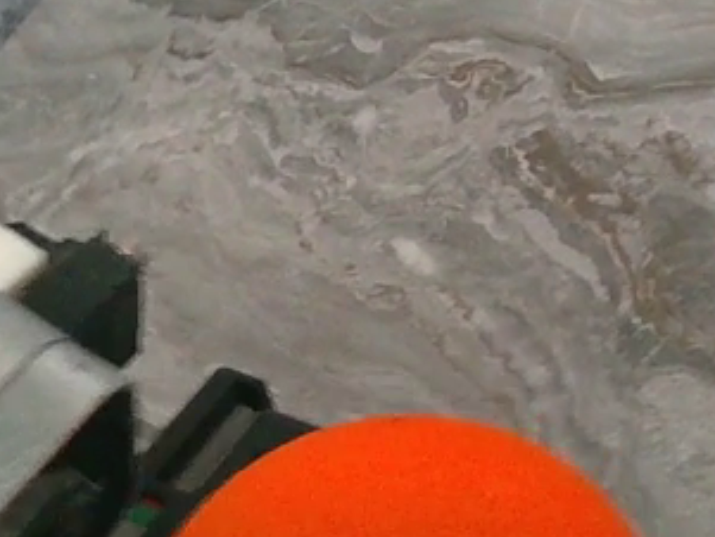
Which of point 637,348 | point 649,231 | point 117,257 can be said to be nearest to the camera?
point 117,257

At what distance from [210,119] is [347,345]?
216 millimetres

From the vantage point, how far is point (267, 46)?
0.619m

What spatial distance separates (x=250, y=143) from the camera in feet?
1.852

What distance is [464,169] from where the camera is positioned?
0.486 meters

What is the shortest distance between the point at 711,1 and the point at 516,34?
0.109 meters

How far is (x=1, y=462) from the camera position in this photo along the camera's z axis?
0.095 meters

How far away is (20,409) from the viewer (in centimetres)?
9.8

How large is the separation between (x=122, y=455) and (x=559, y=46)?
1.472ft

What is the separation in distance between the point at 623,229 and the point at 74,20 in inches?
19.61

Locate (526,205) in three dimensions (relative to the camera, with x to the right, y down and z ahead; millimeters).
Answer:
(84, -31, 456)

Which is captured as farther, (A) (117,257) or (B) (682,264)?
(B) (682,264)

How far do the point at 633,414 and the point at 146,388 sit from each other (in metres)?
0.243

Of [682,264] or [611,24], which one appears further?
[611,24]

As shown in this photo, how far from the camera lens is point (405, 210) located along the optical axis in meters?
0.484

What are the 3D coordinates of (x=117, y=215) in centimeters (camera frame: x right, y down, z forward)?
(-14.5, -3.3, 57.0)

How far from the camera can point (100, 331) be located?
0.121m

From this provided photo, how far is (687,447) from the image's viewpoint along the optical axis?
35.4 cm

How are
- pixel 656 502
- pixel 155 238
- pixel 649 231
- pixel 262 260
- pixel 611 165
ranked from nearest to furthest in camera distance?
pixel 656 502
pixel 649 231
pixel 611 165
pixel 262 260
pixel 155 238

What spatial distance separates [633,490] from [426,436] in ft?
0.925

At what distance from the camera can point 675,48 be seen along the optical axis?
1.580 ft

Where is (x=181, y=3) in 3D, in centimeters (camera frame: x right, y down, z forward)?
(-13.0, -19.7, 69.5)
